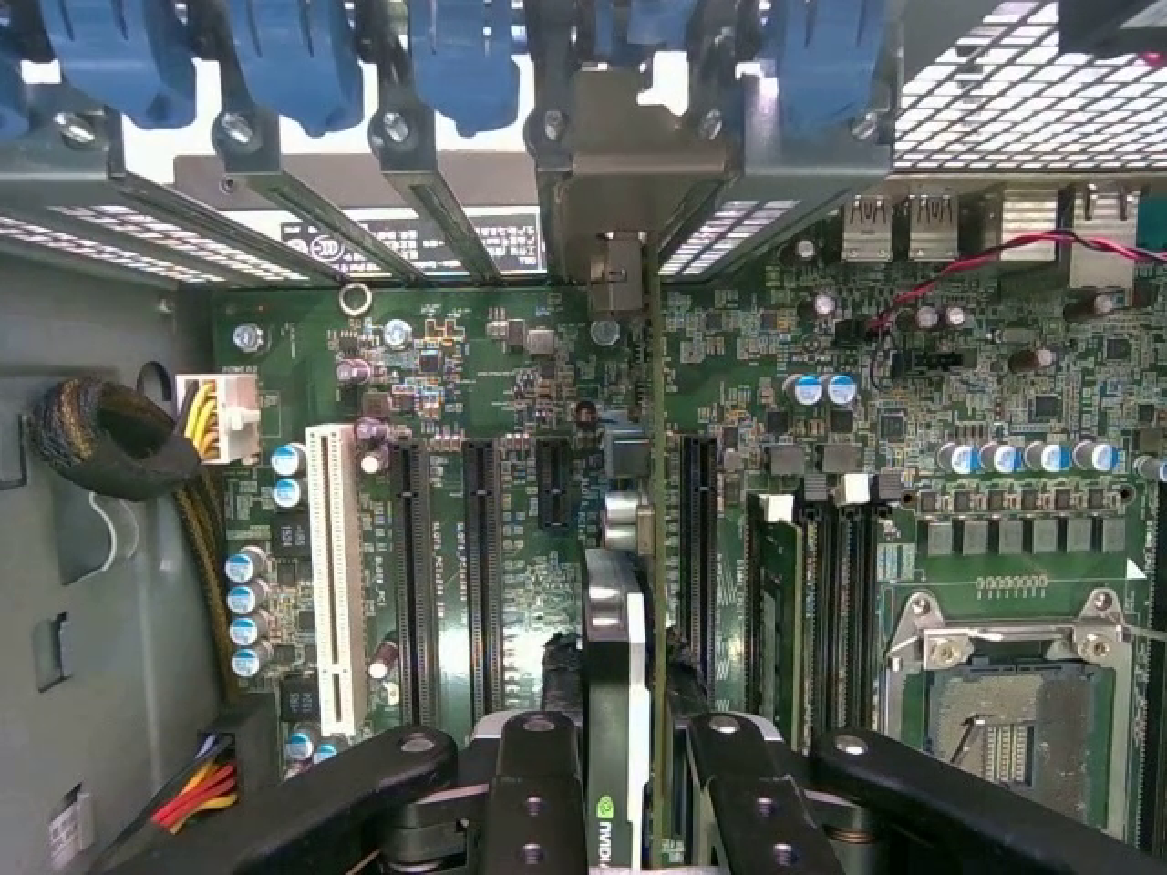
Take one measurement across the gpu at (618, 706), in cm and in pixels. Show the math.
Actual span ≈ 1.2 cm
Opposite edges: (585, 707), (649, 706)
Span in pixels = √((649 - 585)² + (707 - 706)²) = 64 px
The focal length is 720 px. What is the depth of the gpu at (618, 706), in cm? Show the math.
Distance from the camera = focal length · actual span / span in pixels = 720 · 1.2 / 64 = 13.5 cm
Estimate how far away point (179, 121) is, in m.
0.088
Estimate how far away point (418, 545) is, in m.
0.207
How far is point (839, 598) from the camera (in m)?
0.210
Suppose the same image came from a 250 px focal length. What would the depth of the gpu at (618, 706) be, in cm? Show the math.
Distance from the camera = focal length · actual span / span in pixels = 250 · 1.2 / 64 = 4.7 cm
